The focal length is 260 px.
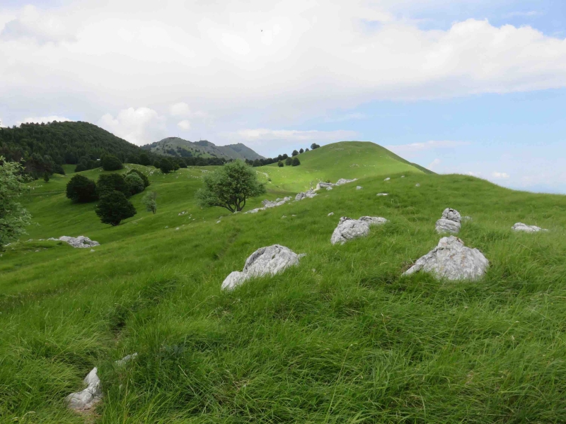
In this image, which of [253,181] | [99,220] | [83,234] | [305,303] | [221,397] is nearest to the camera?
[221,397]

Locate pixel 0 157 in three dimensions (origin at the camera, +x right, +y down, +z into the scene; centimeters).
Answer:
(-1408, -270, 1317)

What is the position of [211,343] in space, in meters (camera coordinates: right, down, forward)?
(-1.13, 2.09, 4.22)

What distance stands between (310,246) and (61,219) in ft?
310

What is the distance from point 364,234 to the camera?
939 cm

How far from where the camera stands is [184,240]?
74.1 feet

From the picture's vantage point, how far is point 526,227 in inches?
420

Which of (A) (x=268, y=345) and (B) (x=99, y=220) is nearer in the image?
(A) (x=268, y=345)

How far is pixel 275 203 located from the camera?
50.8 meters

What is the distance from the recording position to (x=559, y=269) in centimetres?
542

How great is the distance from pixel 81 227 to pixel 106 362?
3192 inches

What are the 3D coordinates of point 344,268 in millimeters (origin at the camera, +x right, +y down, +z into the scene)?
(1462, 1361, 6316)

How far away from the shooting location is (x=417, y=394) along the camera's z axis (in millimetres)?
3037

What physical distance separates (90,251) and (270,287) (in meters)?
30.0

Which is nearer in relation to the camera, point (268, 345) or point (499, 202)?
point (268, 345)

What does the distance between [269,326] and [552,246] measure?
724cm

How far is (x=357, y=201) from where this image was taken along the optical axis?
26.6 m

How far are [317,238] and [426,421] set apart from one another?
466 inches

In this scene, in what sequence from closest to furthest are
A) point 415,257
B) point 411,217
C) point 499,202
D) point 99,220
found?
point 415,257
point 411,217
point 499,202
point 99,220

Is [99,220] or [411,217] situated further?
[99,220]

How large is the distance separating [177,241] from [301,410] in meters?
21.6

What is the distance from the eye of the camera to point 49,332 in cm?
449

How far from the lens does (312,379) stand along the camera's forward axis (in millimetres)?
3357
